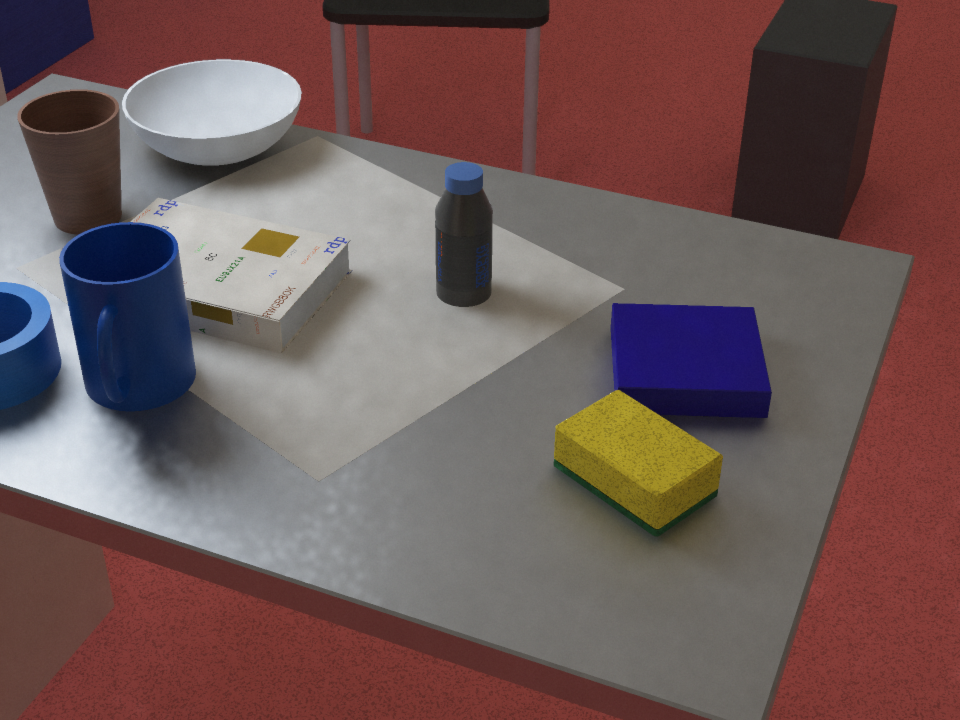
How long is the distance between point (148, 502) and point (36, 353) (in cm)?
16.5

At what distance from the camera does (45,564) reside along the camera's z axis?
1859mm

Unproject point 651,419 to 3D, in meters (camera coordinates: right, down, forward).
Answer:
(0.120, 0.042, 0.975)

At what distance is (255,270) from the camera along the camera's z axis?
1135mm

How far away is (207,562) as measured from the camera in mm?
925

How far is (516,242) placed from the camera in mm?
1232

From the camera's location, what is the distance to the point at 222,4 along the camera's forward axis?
3.86 meters

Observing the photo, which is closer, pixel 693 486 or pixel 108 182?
pixel 693 486

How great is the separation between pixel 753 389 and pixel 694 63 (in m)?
2.69

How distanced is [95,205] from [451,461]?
0.44 meters

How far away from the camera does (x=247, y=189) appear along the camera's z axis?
4.277 ft

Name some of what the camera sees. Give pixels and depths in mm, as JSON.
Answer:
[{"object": "box", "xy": [690, 359], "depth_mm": 1052}, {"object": "bottle", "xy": [463, 238], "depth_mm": 1111}]

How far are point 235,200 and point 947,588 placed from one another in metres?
1.32

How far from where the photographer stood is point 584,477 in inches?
38.06

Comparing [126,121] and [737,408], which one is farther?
[126,121]

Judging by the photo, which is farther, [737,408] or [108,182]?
[108,182]

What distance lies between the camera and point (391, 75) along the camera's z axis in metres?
3.50

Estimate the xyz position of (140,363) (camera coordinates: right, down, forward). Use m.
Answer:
(-0.246, 0.003, 1.013)
